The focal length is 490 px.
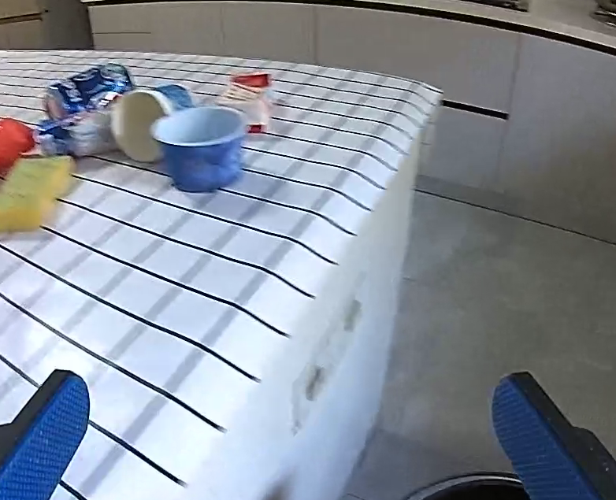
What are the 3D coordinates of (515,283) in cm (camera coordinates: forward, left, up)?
(153.2, -70.3, -11.5)

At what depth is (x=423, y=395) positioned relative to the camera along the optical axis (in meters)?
1.211

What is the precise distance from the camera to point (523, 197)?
5.742 feet

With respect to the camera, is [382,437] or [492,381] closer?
[382,437]

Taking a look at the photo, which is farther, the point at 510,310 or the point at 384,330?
the point at 510,310

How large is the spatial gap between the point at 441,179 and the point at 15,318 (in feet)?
5.828

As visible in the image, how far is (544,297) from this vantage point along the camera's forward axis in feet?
4.849

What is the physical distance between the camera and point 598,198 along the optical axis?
63.06 inches

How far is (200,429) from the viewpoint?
0.788 feet

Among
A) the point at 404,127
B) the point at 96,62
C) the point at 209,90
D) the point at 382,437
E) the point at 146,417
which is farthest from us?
the point at 382,437

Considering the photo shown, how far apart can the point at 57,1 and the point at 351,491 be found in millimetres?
2481

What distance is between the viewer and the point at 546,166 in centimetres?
163.5

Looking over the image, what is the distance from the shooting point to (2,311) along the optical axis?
296 millimetres

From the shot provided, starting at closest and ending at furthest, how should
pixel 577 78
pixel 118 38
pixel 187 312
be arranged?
pixel 187 312
pixel 577 78
pixel 118 38

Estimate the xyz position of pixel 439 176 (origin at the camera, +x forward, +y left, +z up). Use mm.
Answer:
(1875, -527, 290)

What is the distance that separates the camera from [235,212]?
38.6cm

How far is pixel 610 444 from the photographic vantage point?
1.038 metres

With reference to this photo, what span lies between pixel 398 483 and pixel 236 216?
896mm

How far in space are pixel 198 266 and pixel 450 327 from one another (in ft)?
3.907

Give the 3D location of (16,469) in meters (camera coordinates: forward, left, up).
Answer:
(0.072, 0.054, -0.042)

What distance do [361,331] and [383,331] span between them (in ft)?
0.657

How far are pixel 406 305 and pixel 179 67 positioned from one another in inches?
40.22

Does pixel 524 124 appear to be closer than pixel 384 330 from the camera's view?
No
